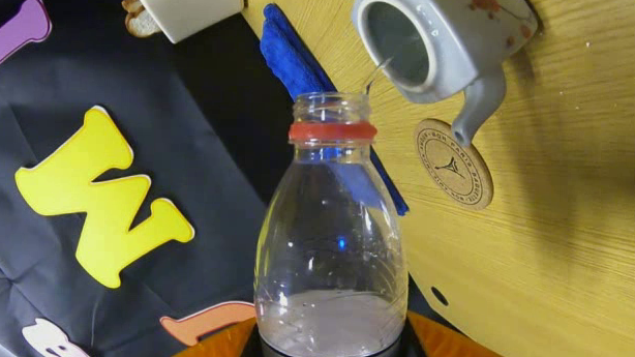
**Question:** Please compute the straight-line distance between the round coaster at (453, 164) and the open white flowered teapot at (445, 28). Report lengths in inches. Number only.
**Answer:** 7.3

**Question:** Please compute the straight-line distance between the spot at (304, 242) and the spot at (314, 86). Report lengths in inches. Number only.
**Answer:** 13.8

**Question:** Please compute the straight-line distance between the spot at (282, 199) and the spot at (584, 209). Report lengths in inches. Number only.
**Answer:** 6.6

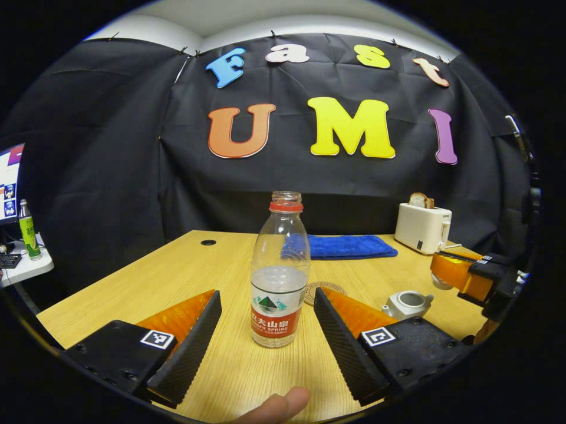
**Question:** Please compute the straight-line distance between the spot at (226, 85) and the spot at (131, 229). Report lengths in inches. Number only.
**Answer:** 33.2

**Question:** Please compute the straight-line distance between the spot at (379, 227) and the spot at (157, 274). Report lengths in inches. Number only.
**Answer:** 29.0

**Question:** Please compute the straight-line distance between the spot at (237, 229) and the spot at (257, 233). Report lengths in inches. Number only.
**Answer:** 3.1

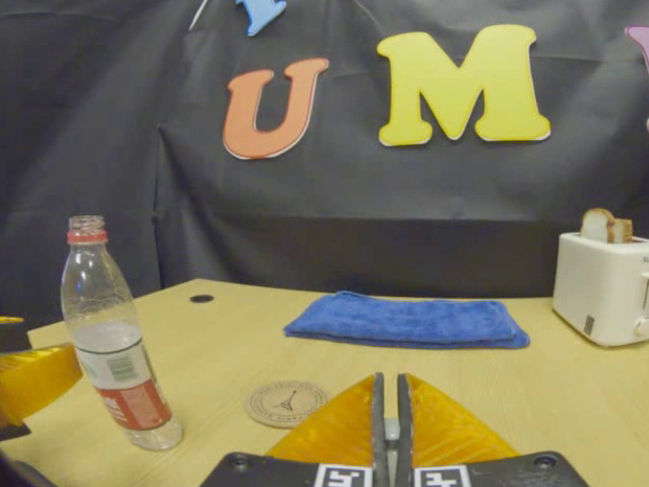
**Question:** Please compute the straight-line distance between the white toaster at (612, 288) and the black cloth wall at (454, 200). Report lengths in inches. Number only.
**Answer:** 14.5

**Question:** Please compute the straight-line distance between the folded blue towel at (407, 320) and the spot at (275, 346). Report lengths in inches. Number only.
**Answer:** 8.0

**Question:** Please compute the straight-line distance between the round coaster at (286, 402) and the spot at (174, 446). Report lengths in inches. Number only.
**Answer:** 5.1

